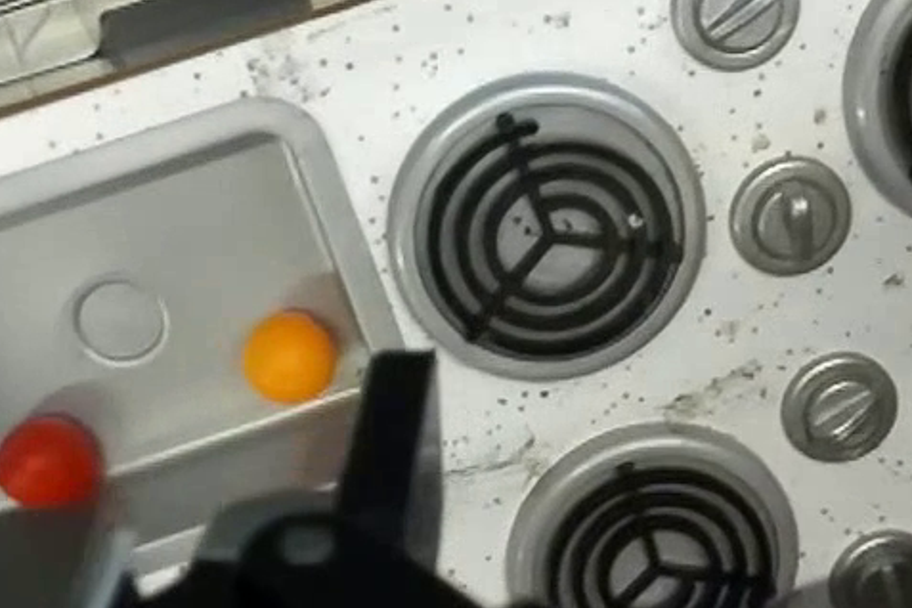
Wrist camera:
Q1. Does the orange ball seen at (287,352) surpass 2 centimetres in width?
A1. yes

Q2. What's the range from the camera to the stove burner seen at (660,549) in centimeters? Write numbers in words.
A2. sixty-two centimetres

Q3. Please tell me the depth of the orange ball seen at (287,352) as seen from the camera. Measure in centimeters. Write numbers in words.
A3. sixty-two centimetres

